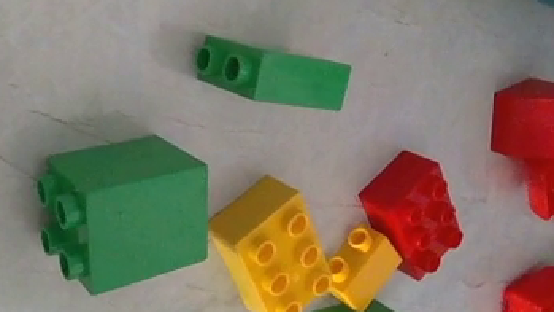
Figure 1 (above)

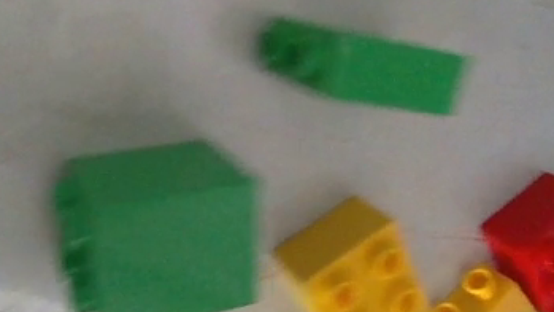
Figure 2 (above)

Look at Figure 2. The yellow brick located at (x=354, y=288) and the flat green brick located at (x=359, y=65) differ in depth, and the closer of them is the flat green brick.
